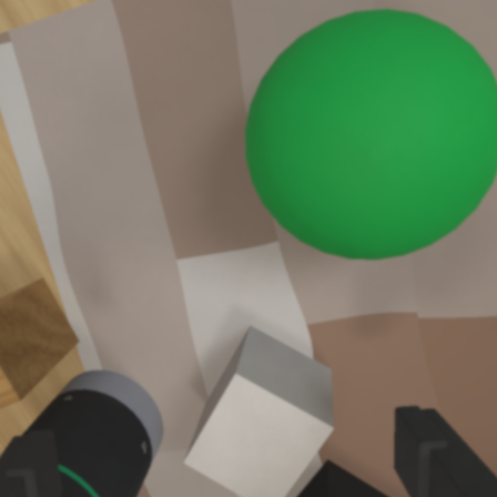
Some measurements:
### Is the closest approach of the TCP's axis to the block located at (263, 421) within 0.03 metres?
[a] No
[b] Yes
b

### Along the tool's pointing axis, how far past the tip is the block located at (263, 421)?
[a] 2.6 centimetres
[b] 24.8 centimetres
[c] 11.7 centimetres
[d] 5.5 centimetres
a

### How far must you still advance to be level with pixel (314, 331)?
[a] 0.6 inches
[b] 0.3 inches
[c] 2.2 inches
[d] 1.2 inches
c

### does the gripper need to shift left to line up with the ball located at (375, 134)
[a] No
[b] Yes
a

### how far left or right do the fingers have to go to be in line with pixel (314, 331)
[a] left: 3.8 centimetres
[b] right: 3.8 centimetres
b

